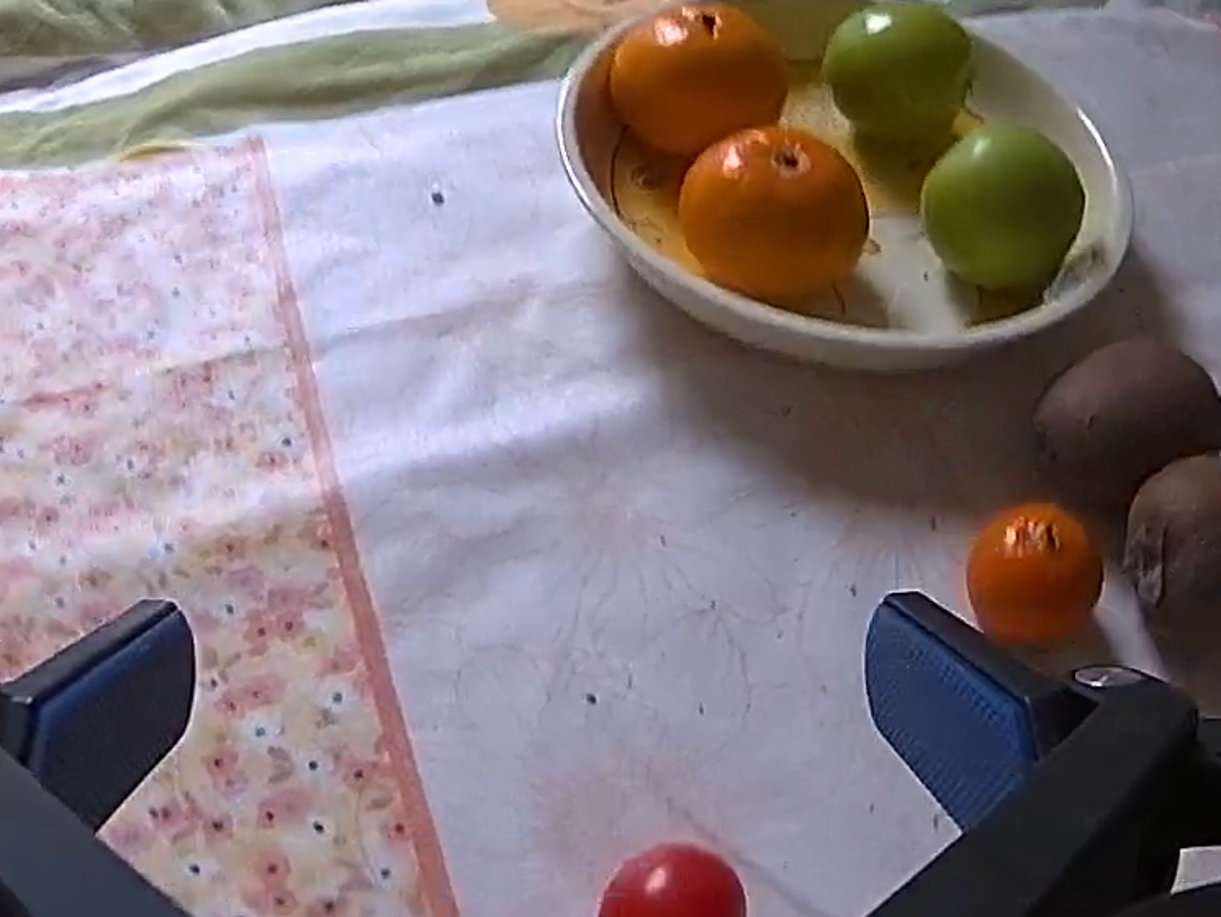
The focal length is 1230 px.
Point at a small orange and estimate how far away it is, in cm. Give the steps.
Pixel: (693, 71)
Edge pixels: (615, 108), (775, 44)
Apparent span = √((775 − 615)² + (108 − 44)²) = 172 px
Physical span ≈ 6.0 cm
Depth = focal length × physical span / apparent span = 1230 × 6.0 / 172 = 42.9 cm
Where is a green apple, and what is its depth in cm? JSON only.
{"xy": [1002, 197], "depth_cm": 35.7}
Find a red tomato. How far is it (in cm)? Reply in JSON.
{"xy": [675, 898], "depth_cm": 23.5}
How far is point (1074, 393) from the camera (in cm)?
32.6
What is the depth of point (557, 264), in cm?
40.6
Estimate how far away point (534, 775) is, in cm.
28.2
